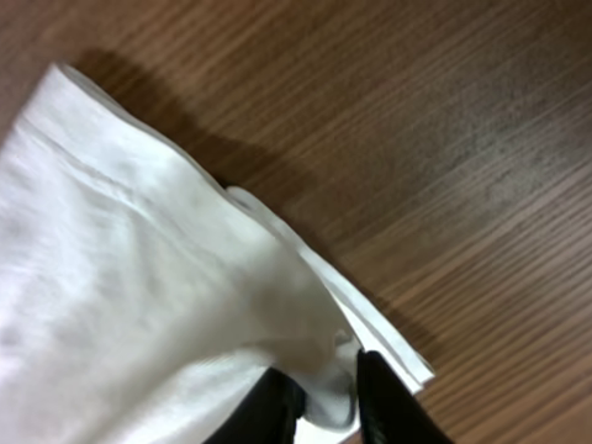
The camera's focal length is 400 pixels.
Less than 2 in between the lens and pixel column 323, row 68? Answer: No
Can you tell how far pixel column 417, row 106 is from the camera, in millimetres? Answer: 147 mm
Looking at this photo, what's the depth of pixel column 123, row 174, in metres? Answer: 0.144 m
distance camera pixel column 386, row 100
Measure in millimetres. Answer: 146 mm
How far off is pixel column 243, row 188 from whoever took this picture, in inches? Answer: 6.1 in
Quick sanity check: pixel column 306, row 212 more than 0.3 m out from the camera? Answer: No
